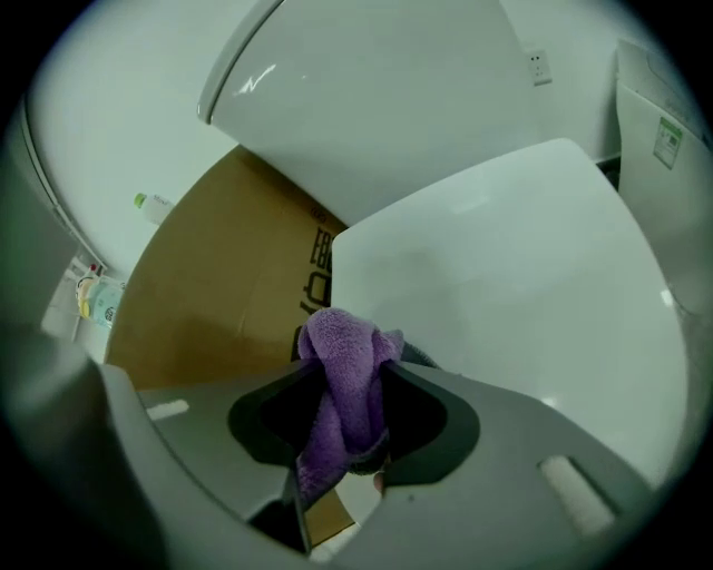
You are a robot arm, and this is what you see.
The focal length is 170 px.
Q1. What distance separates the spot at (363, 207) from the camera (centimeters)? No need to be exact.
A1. 27cm, roughly.

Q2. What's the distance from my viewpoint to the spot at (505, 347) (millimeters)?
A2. The camera is 101mm from the spot at (505, 347).

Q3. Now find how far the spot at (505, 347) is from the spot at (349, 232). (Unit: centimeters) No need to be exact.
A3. I get 23cm.

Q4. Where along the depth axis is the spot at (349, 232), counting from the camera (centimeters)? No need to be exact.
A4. Estimated at 25cm.

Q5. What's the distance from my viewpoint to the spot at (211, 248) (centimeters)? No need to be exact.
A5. Estimated at 15cm.

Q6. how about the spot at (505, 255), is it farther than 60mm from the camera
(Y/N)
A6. Y

